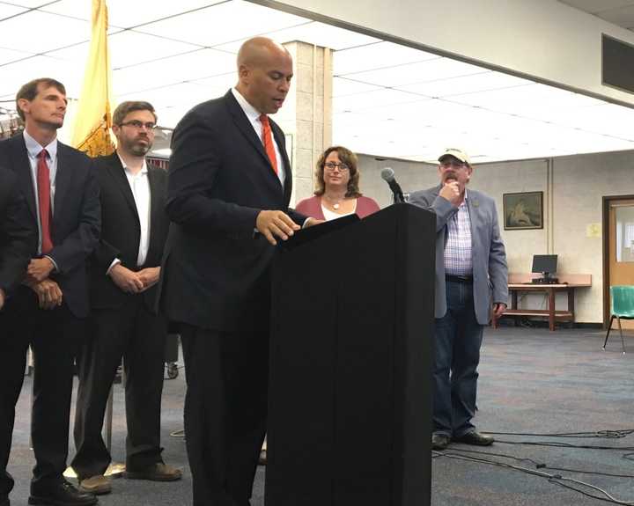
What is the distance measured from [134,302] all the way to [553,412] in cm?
323

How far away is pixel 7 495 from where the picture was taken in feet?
9.88

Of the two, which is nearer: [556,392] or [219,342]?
[219,342]

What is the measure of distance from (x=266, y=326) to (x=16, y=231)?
3.65ft

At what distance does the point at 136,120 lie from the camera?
11.7ft

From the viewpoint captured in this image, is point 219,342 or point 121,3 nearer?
point 219,342

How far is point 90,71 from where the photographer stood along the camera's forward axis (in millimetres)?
4105

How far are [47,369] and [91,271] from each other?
1.65 feet

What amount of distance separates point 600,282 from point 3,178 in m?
12.7

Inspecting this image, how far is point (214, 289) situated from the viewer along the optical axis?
2.27m

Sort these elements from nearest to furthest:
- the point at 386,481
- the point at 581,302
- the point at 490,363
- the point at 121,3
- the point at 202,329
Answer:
the point at 386,481, the point at 202,329, the point at 121,3, the point at 490,363, the point at 581,302

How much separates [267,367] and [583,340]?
33.7ft

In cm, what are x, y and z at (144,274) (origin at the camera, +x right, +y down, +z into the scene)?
(-69, 9, 346)

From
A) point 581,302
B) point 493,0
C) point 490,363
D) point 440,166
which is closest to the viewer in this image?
point 440,166

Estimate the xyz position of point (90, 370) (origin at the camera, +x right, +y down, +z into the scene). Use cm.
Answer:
(-91, 47, 345)

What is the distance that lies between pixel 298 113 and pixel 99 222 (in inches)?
140

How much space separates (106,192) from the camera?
11.6ft

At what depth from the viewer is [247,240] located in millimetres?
2299

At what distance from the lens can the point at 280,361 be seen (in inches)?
84.1

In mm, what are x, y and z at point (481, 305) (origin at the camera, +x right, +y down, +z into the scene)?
(841, 271, 4391)

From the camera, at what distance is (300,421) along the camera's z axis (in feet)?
6.83

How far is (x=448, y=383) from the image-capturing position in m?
4.47

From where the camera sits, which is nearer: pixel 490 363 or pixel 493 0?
pixel 493 0
